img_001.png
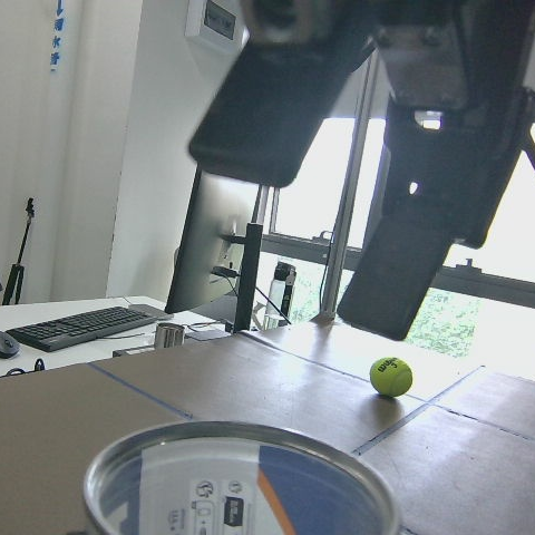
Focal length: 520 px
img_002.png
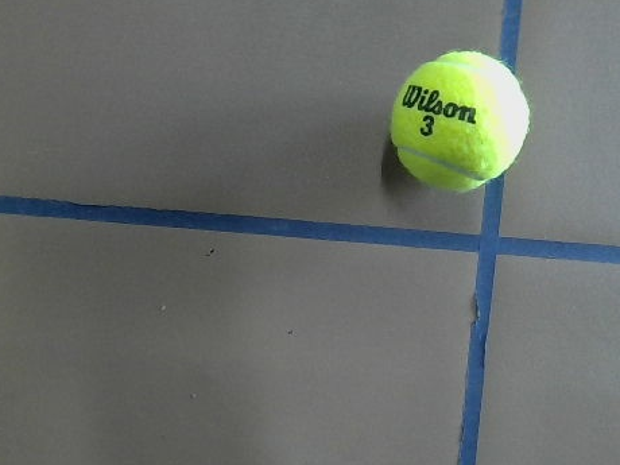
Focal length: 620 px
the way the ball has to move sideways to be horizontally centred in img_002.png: left.
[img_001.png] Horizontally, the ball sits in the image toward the right.
